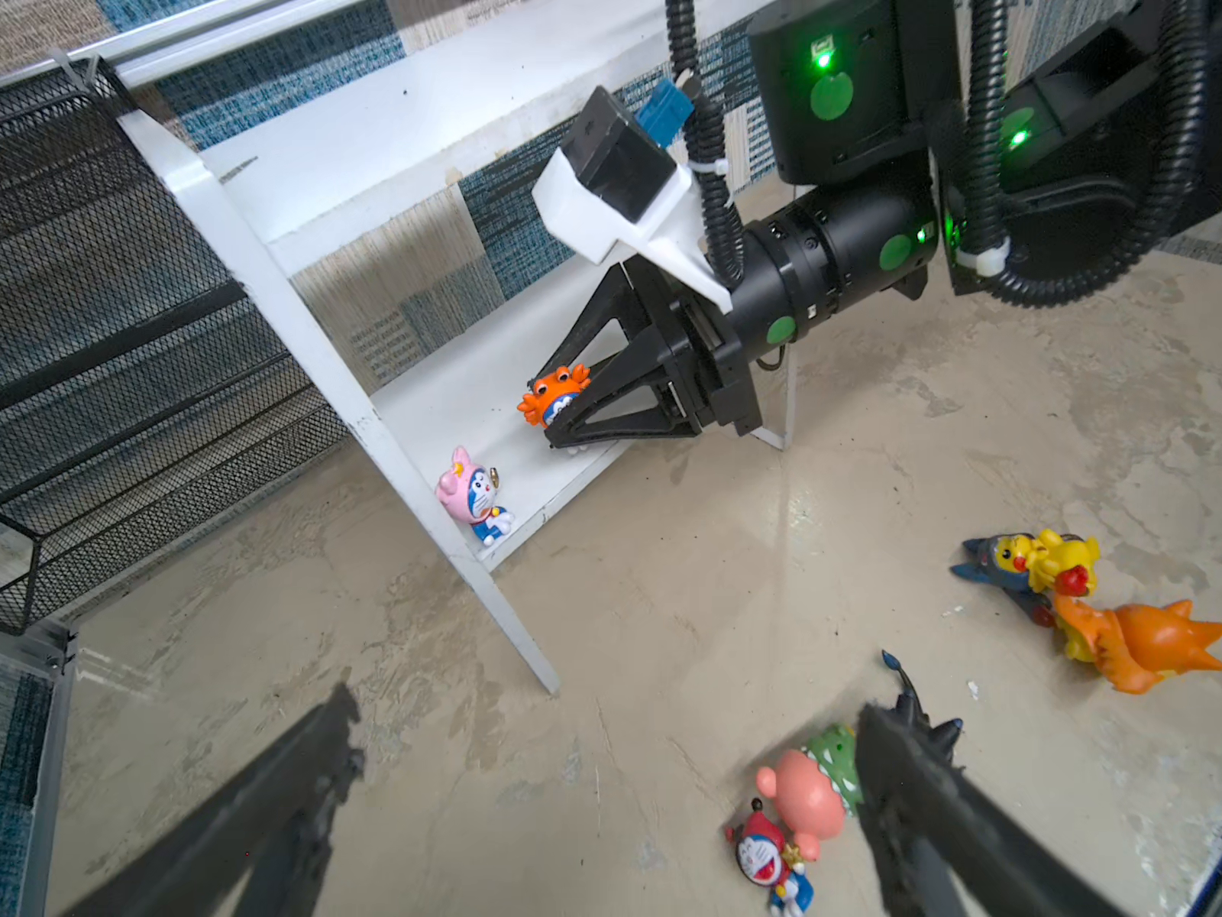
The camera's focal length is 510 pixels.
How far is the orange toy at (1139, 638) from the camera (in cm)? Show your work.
Real size ≈ 4.8 cm
Edges: (1137, 693), (1141, 605)
Apparent size = √((1141 − 1137)² + (693 − 605)²) = 88 px
Depth = focal length × real size / apparent size = 510 × 4.8 / 88 = 27.8 cm
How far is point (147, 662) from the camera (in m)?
0.503
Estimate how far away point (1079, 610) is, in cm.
31.1
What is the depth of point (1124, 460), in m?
0.400
